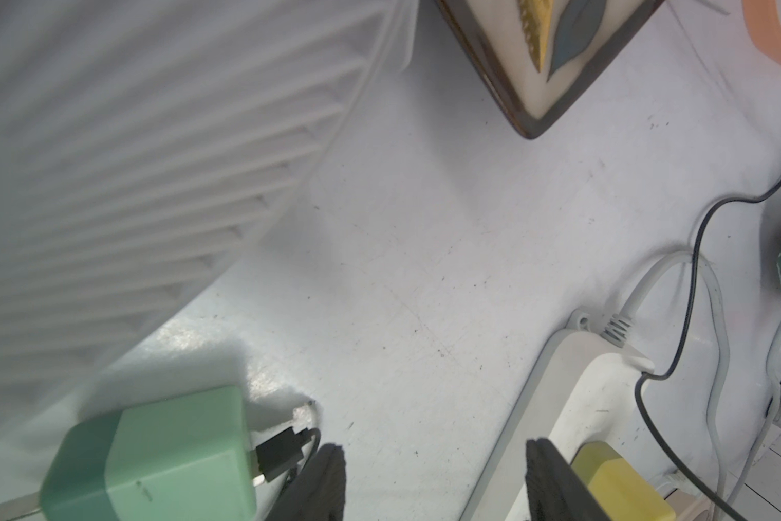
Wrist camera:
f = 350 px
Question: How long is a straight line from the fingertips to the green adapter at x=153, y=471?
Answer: 74 mm

